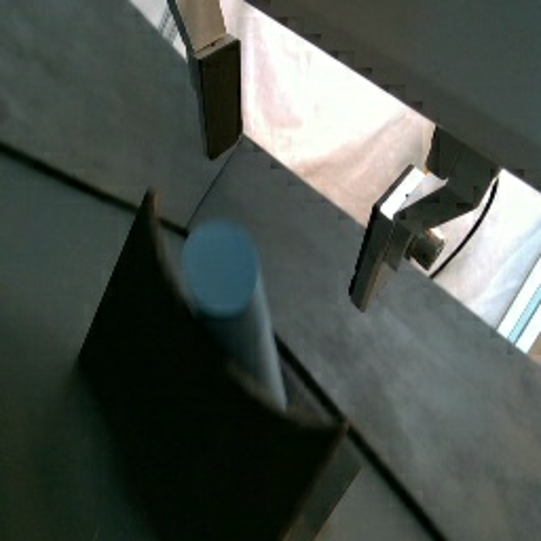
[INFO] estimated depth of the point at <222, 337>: 12.7 centimetres
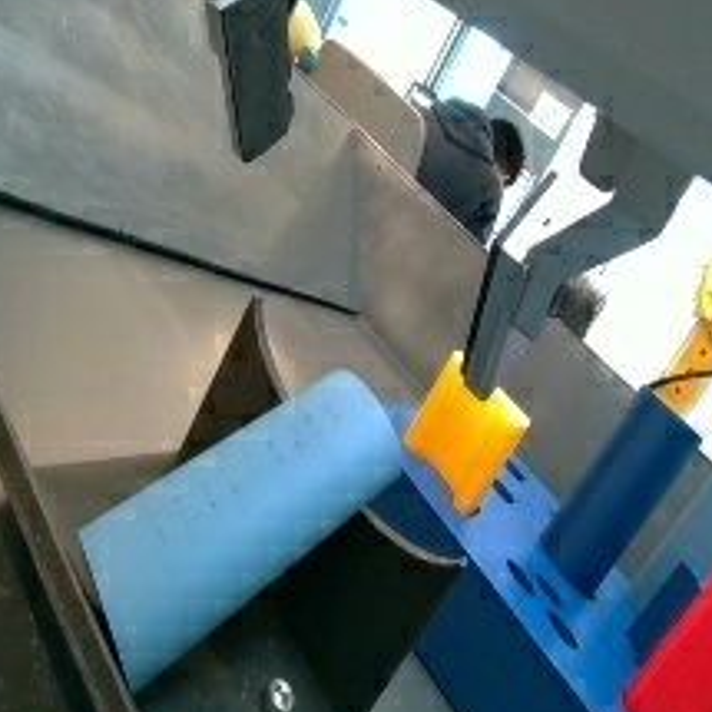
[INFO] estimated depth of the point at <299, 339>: 47.4 centimetres
